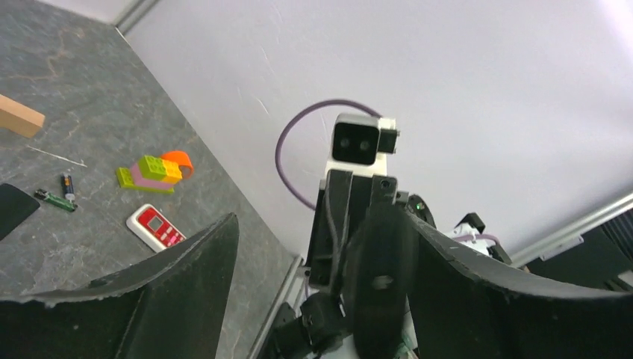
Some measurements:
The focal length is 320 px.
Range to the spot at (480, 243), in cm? About 46.8 cm.
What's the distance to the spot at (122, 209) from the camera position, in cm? 46.1 cm or so.
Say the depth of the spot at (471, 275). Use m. 0.079 m, roughly.
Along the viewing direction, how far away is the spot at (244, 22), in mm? 750 mm from the camera.
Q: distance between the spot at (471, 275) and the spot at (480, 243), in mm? Just about 440 mm.
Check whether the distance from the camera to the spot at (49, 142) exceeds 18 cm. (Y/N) Y
